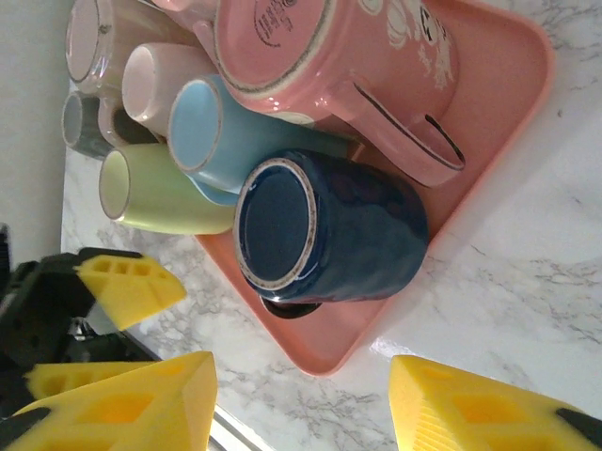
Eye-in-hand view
1. Say the mug located at [147, 194] is blown rightward. Does it drift toward the edge or the middle of the image?
the middle
2. Which direction in the picture, left or right, would the mug located at [147, 194] travel if it were pushed directly toward the gripper?
right
3. To drag the pink tray located at [506, 54] toward the middle of the image, which side of it do you hold, left or right?
left
